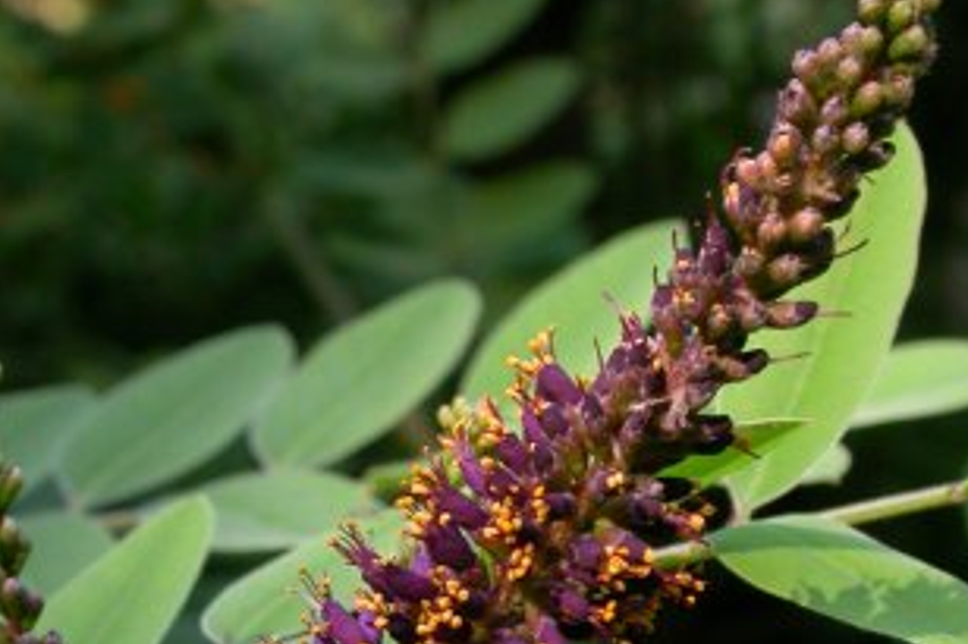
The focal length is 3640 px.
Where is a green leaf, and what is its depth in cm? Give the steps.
Location: (837, 334)
Endpoints: (749, 510), (919, 152)
Size in the image = √((919 - 749)² + (510 - 152)²) = 396 px
Physical size ≈ 4.2 cm
Depth = focal length × physical size / size in the image = 3640 × 4.2 / 396 = 38.6 cm
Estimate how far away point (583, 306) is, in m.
0.449
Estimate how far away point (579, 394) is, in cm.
35.0
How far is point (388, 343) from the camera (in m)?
0.486
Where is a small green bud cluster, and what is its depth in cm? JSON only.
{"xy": [1, 579], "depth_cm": 34.6}
